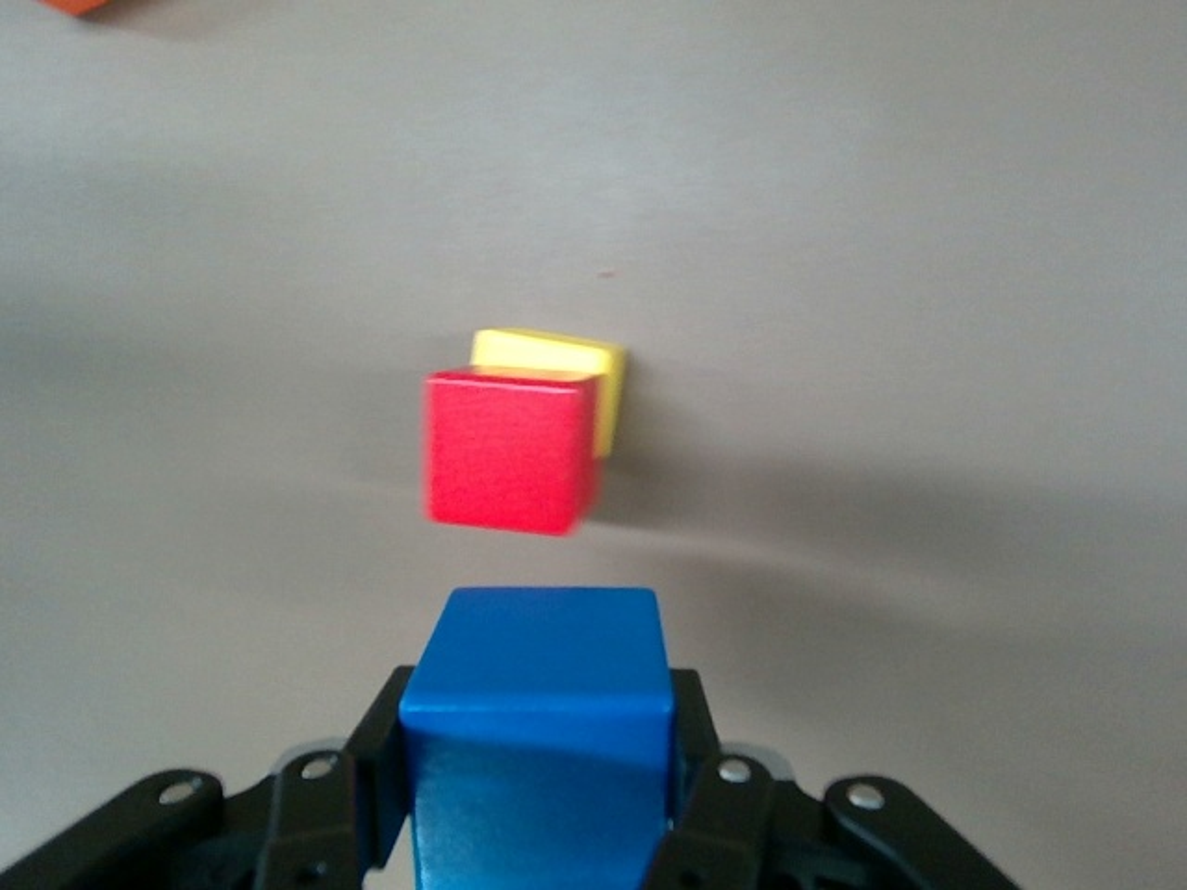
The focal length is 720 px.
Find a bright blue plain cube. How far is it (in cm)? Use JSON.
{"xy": [538, 705], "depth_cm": 12.6}
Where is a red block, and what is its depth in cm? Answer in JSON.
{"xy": [509, 434], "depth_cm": 21.7}
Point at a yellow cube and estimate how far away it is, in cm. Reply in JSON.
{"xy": [501, 347], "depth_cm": 26.6}
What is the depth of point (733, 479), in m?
0.309
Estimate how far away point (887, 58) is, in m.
0.271
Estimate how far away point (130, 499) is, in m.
0.361
